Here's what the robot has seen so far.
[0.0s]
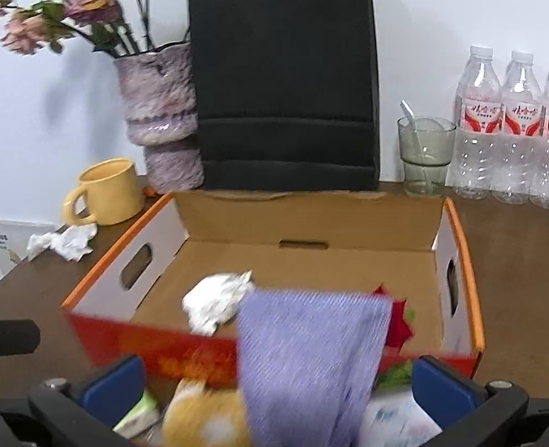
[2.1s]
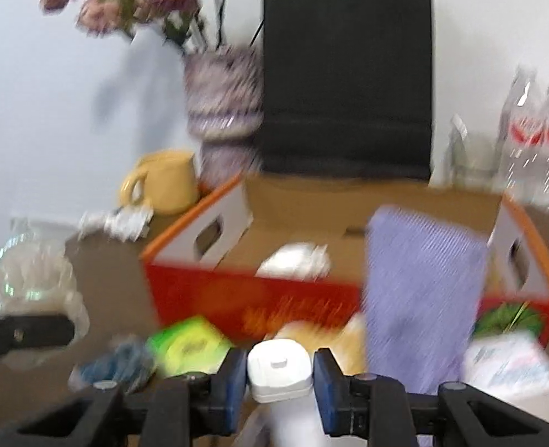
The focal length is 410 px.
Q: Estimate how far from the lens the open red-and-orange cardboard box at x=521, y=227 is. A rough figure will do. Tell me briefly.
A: Maybe 14 in.
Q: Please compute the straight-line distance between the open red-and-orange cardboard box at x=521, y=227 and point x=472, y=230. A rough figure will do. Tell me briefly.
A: approx 4 in
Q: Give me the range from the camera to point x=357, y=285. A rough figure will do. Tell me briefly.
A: Roughly 11 in.
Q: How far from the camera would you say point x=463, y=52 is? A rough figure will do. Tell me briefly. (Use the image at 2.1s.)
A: Depth: 22 in.
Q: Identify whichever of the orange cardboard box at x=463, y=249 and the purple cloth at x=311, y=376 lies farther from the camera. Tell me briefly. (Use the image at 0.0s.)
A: The orange cardboard box is the farther one.
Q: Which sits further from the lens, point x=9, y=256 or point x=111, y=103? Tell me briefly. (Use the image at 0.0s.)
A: Point x=9, y=256, I'd say.
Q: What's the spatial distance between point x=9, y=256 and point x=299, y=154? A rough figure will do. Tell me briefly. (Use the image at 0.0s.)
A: Straight line: 44 in.
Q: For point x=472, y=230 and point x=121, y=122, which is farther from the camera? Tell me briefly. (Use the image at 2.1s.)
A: Point x=121, y=122 is further.
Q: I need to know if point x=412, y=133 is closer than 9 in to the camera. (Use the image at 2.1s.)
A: no
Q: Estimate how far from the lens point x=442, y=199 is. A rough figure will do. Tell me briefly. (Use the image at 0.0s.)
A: Looks like 17 in.
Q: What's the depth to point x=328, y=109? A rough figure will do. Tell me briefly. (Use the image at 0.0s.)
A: The camera is 20 in from point x=328, y=109.
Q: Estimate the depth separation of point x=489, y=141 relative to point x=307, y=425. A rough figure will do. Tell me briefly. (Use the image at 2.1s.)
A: Approximately 16 in.
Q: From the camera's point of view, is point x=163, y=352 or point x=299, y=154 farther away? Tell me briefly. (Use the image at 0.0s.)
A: Point x=299, y=154, by depth.
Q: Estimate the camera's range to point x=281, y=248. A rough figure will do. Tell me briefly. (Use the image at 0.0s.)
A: Looks like 20 in.
